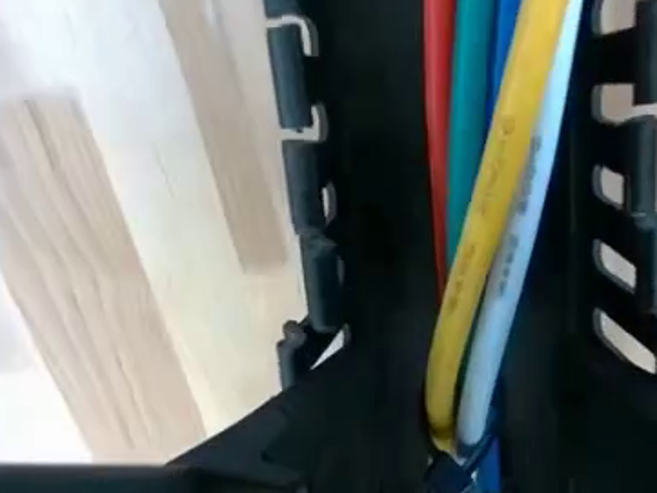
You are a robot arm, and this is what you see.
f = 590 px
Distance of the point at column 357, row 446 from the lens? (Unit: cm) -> 8 cm
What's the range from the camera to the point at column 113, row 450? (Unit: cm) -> 21 cm
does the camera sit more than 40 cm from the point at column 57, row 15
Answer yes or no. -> no
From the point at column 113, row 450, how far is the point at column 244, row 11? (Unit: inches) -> 6 in
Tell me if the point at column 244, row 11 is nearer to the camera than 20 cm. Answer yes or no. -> yes
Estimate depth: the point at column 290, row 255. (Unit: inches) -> 7 in
